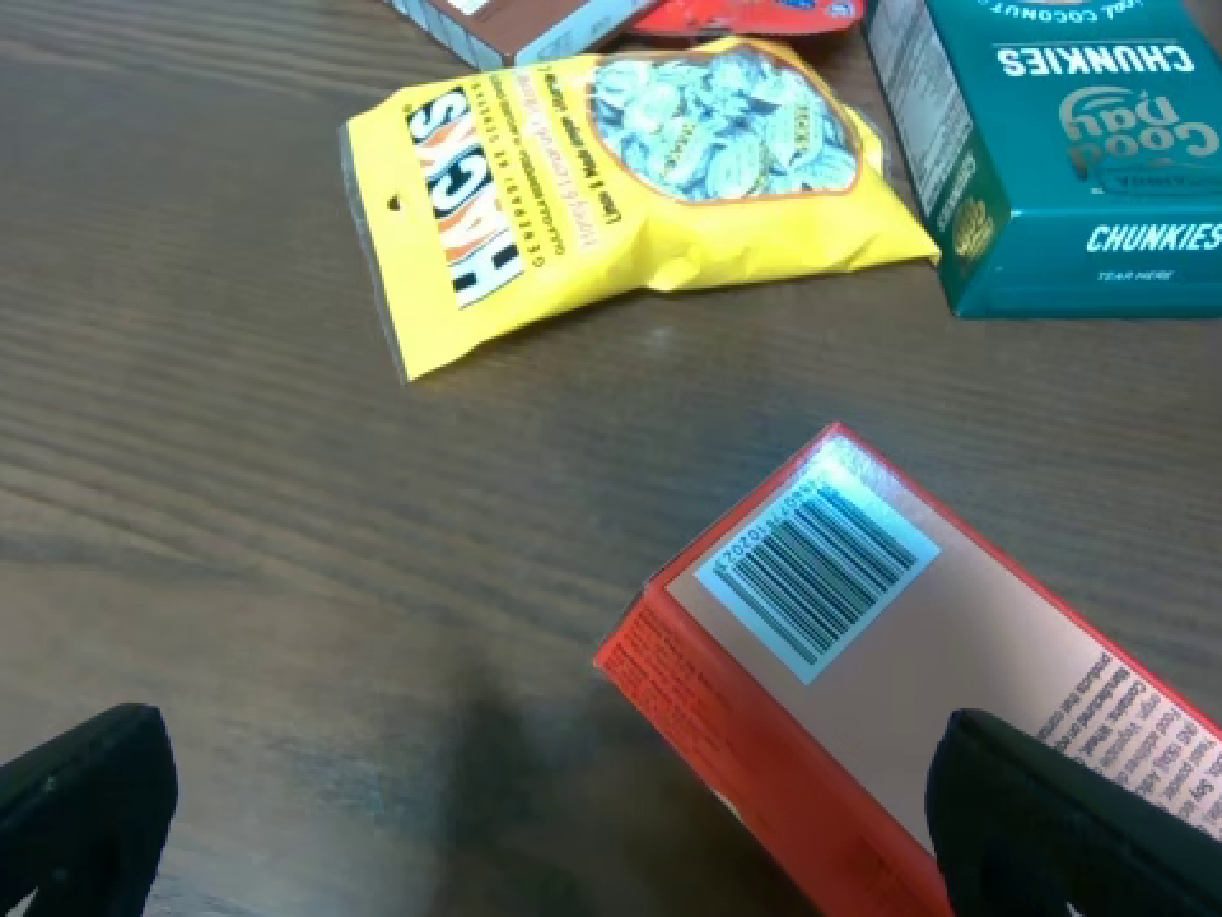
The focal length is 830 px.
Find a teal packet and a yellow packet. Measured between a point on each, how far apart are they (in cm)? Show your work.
Teal packet: at (1123, 205), depth ≈ 21.0 cm
Yellow packet: at (579, 179), depth ≈ 23.8 cm
Offset in the image plane ≈ 13.9 cm
Depth offset = 23.8 - 21.0 = 2.8 cm
Distance = sqrt(offset in the image plane^2 + depth offset^2) = sqrt(13.9^2 + 2.8^2) = 14.2 cm
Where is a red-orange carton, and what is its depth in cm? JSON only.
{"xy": [838, 622], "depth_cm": 15.4}
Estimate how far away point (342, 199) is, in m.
0.275
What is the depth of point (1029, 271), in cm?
22.6
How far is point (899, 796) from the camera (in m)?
0.139
